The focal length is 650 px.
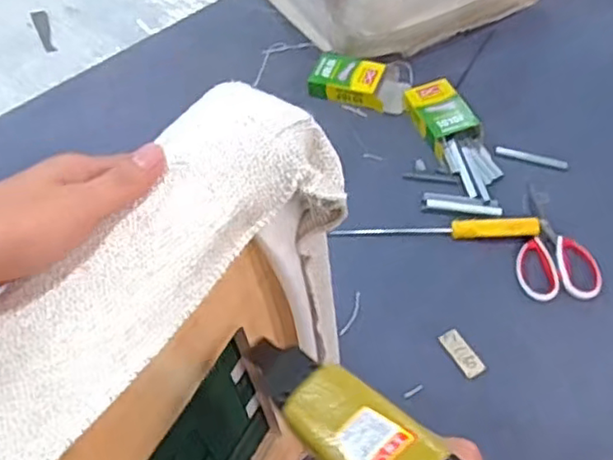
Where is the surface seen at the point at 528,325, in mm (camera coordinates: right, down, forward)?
(272, 116, 790)

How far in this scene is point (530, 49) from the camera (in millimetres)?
1069

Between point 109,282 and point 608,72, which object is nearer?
point 109,282

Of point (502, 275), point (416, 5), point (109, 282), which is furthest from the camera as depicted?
point (416, 5)

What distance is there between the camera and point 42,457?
0.282 m

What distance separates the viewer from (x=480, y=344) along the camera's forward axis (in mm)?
785

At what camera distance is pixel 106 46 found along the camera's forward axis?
1358 mm

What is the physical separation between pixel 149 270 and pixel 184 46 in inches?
33.32

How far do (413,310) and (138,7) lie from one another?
1005 mm

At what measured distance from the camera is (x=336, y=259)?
843 mm

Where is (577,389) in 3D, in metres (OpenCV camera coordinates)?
(0.319, 0.187, 0.759)

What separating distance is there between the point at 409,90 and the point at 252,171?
0.691 metres

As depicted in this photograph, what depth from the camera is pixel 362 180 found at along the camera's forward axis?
93.6 cm

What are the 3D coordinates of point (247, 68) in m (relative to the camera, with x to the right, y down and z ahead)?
(-0.101, -0.277, 1.104)

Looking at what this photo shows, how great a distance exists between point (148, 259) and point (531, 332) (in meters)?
0.588

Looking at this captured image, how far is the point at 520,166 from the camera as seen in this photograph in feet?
3.040

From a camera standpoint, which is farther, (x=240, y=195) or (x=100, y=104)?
(x=100, y=104)

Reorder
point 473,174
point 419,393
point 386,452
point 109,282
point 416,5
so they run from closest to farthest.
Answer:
point 386,452, point 109,282, point 419,393, point 473,174, point 416,5

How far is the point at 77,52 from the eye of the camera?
1.343m

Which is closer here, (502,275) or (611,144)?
(502,275)

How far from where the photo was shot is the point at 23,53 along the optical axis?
1.355 meters

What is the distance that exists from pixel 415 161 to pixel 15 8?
1029 millimetres

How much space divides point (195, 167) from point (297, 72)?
30.64 inches
